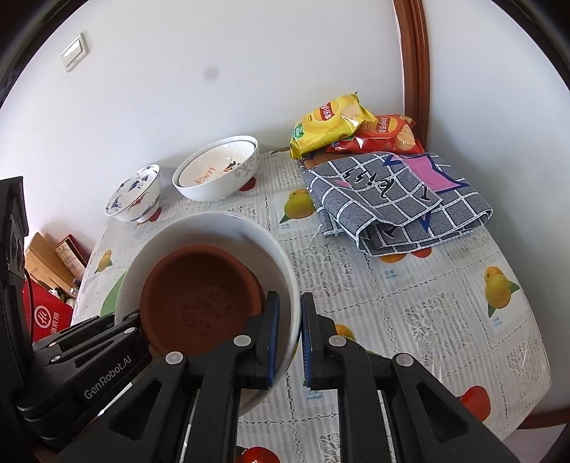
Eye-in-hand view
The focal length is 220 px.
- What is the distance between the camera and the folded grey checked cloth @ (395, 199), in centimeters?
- 30 centimeters.
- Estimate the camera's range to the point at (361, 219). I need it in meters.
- 0.23 meters.
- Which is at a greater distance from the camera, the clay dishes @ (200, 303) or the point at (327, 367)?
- The clay dishes @ (200, 303).
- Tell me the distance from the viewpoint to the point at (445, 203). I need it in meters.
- 0.27 meters.
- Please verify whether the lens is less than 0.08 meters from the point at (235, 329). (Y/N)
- N.
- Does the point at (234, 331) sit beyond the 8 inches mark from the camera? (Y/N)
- N.
